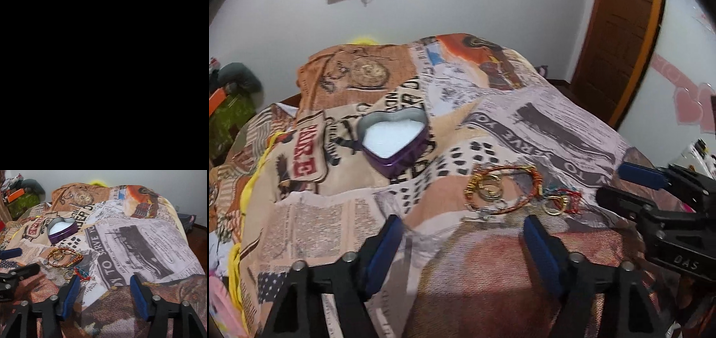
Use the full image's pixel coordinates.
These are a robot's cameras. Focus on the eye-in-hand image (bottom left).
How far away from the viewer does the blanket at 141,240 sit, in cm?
Around 24.4 cm.
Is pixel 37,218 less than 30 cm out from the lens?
No
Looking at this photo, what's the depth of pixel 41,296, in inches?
About 4.6 in.
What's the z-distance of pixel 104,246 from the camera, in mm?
About 217 mm.
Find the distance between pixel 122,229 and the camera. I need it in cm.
I'd say 26.3 cm.
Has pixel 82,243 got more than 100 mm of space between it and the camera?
Yes
